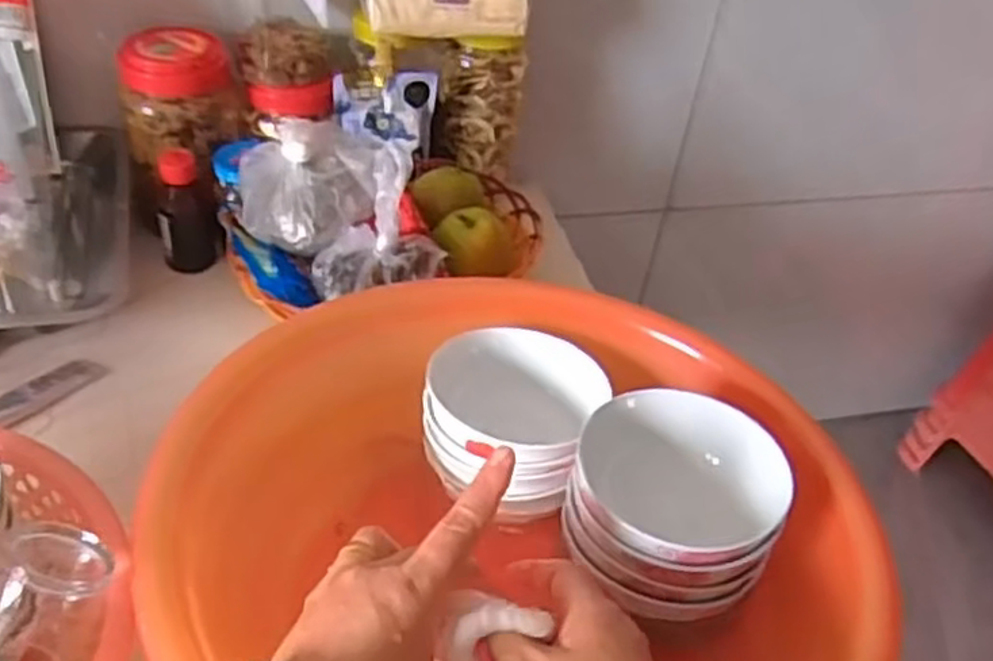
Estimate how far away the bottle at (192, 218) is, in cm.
77.7
